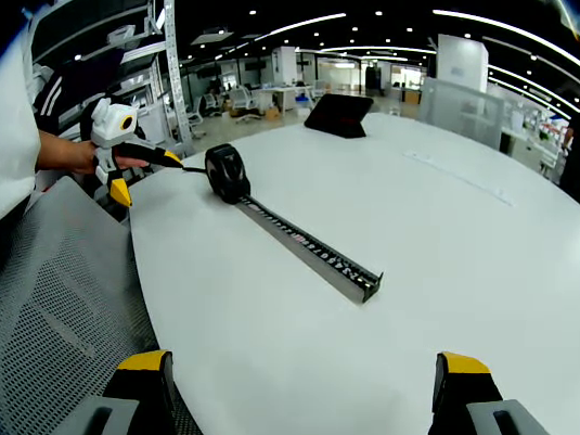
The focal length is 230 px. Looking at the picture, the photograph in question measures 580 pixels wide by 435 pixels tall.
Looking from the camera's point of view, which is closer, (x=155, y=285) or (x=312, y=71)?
(x=155, y=285)

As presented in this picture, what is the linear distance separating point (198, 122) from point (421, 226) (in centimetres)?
501.4

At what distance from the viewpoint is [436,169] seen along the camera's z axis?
0.42 metres

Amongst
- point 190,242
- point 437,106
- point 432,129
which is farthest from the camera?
point 437,106

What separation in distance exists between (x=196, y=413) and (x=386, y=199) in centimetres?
35.4

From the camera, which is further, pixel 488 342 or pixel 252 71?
pixel 252 71

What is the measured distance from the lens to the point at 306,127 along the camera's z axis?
2.361ft

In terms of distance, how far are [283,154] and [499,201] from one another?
0.48 metres

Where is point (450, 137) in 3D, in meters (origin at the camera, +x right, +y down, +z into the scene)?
(0.599, -0.325, 0.680)

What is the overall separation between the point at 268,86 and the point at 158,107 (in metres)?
4.61

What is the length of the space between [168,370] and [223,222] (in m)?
0.24

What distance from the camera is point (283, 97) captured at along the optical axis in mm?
4340

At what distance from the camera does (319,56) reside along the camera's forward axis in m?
5.00

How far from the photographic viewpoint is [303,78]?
16.673ft

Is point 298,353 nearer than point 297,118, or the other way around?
point 298,353

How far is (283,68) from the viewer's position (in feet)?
16.08

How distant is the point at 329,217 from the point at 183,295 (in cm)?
20.3

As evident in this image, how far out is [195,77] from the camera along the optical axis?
4557 millimetres

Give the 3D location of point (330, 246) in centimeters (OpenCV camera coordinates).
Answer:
(4.5, 3.3, 25.4)

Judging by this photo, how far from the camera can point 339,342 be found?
0.16 meters

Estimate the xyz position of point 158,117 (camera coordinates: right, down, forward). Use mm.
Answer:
(-732, -570, 1043)

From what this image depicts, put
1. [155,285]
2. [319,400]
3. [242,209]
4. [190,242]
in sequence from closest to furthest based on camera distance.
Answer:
[319,400], [155,285], [190,242], [242,209]

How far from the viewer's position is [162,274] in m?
0.24
